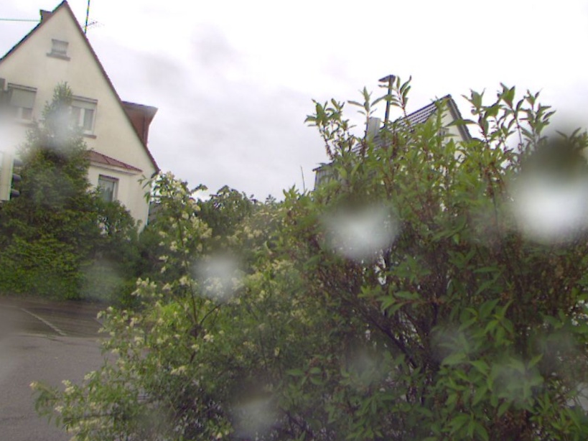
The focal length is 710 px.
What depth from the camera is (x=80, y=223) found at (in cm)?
2469

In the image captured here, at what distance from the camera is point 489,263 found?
7.23 ft

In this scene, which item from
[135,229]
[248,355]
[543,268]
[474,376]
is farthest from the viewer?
[135,229]

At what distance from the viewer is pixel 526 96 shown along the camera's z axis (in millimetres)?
2245

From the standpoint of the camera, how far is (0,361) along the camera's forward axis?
8.30m

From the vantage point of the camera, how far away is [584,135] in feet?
8.32

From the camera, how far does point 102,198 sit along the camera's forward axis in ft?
85.4

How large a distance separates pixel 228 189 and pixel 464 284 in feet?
126

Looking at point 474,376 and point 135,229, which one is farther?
point 135,229

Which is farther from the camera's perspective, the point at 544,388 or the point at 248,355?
the point at 248,355

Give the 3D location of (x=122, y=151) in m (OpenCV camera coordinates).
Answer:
(-6.82, -2.61, 28.32)

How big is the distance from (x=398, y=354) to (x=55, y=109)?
25.3 meters

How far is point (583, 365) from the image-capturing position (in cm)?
208

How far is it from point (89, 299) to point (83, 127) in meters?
7.14

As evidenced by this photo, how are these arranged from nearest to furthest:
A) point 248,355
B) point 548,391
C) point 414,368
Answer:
point 548,391 → point 414,368 → point 248,355

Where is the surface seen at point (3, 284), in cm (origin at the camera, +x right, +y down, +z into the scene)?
(-982, 208, 2371)

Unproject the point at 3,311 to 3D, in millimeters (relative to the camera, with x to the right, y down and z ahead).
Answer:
(-8145, 2462, 19562)

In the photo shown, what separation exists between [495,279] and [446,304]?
8.6 inches

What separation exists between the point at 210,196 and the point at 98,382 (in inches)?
1247

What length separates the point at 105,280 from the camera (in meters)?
24.8

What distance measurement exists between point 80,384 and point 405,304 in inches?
233

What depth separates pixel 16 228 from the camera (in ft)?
80.2

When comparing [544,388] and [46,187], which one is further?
[46,187]
